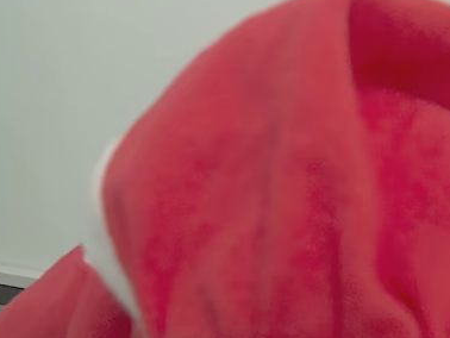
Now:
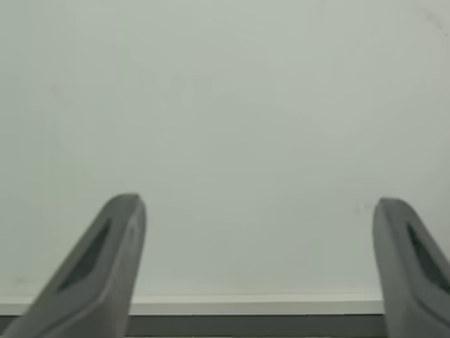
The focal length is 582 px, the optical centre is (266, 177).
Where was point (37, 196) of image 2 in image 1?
[9, 163]
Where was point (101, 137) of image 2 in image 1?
[81, 116]
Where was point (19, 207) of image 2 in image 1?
out of view
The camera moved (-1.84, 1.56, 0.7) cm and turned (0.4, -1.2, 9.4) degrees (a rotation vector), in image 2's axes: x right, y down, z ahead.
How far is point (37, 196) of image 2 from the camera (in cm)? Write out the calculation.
In image 1: (9, 163)
Lens distortion: small
Corrected for the turn = (9, 163) rotated by (-0.4, 1.2, -9.4) degrees = (25, 208)
Shift in x = 25 - 37 = -12 px
Pixels from centre = 25 - 266 = -241 px
Depth = (focal length * move right - pixels from centre * move ahead) / shift = (582 * (-1.84) - (-241) * 0.7) / (-12) = (-1070.88 - (-168.7)) / (-12) = -902.18 / (-12) = 75.2 cm
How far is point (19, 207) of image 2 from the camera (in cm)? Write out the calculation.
In image 1: out of view, so can't triangulate
Depth by eye ~ 76.2 cm
